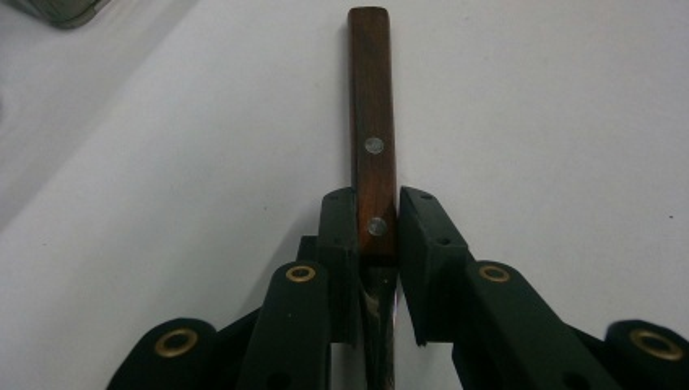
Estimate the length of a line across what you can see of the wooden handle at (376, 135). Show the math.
Physical span ≈ 1.1 cm
Edges: (352, 137), (392, 135)
Apparent span = √((392 - 352)² + (137 - 135)²) = 40 px
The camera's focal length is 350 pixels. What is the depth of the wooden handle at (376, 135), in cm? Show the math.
Distance from the camera = focal length · physical span / apparent span = 350 · 1.1 / 40 = 9.6 cm
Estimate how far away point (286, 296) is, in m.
0.061
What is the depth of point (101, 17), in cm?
13.9
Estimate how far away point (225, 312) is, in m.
0.102
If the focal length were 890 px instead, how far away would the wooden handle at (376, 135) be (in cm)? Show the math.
Distance from the camera = focal length · physical span / apparent span = 890 · 1.1 / 40 = 24.5 cm
